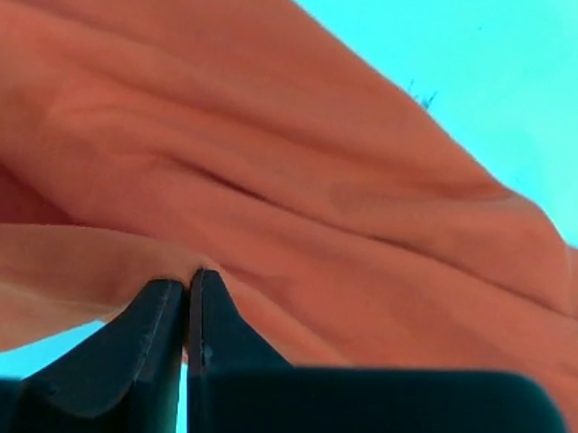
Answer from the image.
1. i need the depth for point (250, 129)
Give it in metres. Format: JSON
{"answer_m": 0.200}
2. What's the as-the-crow-flies distance from point (426, 247) to point (435, 314), in metres? Format: JSON
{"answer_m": 0.029}
3. Taking point (85, 233) as the reference, how far behind it is point (426, 247) in depth, in metres? Format: JSON
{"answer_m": 0.068}
4. What distance is there between point (362, 151) and point (306, 236), in metres? Format: JSON
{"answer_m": 0.037}
5. Estimate depth: point (408, 250). Give it in metres. Format: JSON
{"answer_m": 0.234}
